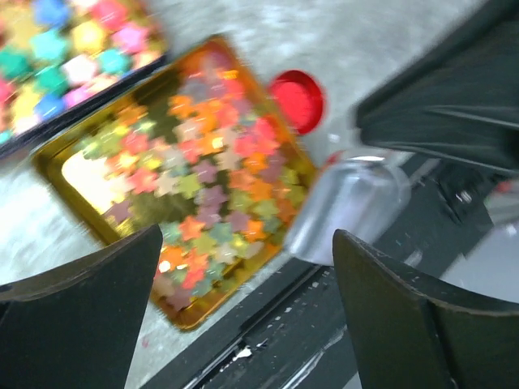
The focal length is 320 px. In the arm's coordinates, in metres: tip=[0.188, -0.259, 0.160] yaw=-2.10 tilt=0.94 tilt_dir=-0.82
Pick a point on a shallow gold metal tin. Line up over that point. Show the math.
Shallow gold metal tin: at (49, 158)
Spot straight below the gripper: (194, 216)
Offset right in the picture ≈ -0.111 m
Offset up in the picture ≈ 0.045 m
Picture right, in the arm's axes = (cos(yaw), sin(yaw)) = (cos(-2.10), sin(-2.10)) = (-0.505, -0.863)
Picture up, in the arm's axes = (-sin(yaw), cos(yaw)) = (0.863, -0.505)
Move = offset right × picture right + offset up × picture up = -0.111 × (-0.505, -0.863) + 0.045 × (0.863, -0.505) = (0.095, 0.073) m
New position = tip + move = (0.188, -0.259) + (0.095, 0.073) = (0.283, -0.186) m
Length of the move = √(0.095² + 0.073²) = 0.120 m
Already lined up (within 0.02 m)? 0.120 ≥ 0.02, so no
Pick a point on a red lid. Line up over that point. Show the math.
Red lid: at (298, 95)
Spot straight below the gripper: (194, 216)
Offset right in the picture ≈ 0.102 m
Offset up in the picture ≈ 0.121 m
Picture right, in the arm's axes = (cos(yaw), sin(yaw)) = (cos(-2.10), sin(-2.10)) = (-0.505, -0.863)
Picture up, in the arm's axes = (-sin(yaw), cos(yaw)) = (0.863, -0.505)
Move = offset right × picture right + offset up × picture up = 0.102 × (-0.505, -0.863) + 0.121 × (0.863, -0.505) = (0.053, -0.149) m
New position = tip + move = (0.188, -0.259) + (0.053, -0.149) = (0.241, -0.408) m
Length of the move = √(0.053² + (-0.149)²) = 0.158 m
Already lined up (within 0.02 m)? 0.158 ≥ 0.02, so no
